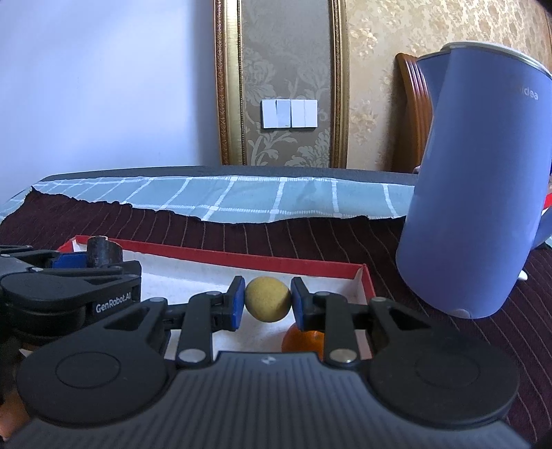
[request] Which one is deeper in the image, the tall blue kettle at (472, 194) or the small yellow ball at (267, 299)?
[reply] the tall blue kettle
[request] Give me the direct distance from the tall blue kettle at (472, 194) to the small yellow ball at (267, 299). In inches, please. Round it.
[reply] 7 inches
[request] How far apart, point to point, are point (211, 271) and point (292, 341)? In inches, please. Round it.
[reply] 4 inches
[request] How far away from the viewer does point (292, 341) sit? In inches, please. Round it.
[reply] 6 inches
[request] From where the camera stands, is point (211, 271) or point (416, 41) closer?
[reply] point (211, 271)
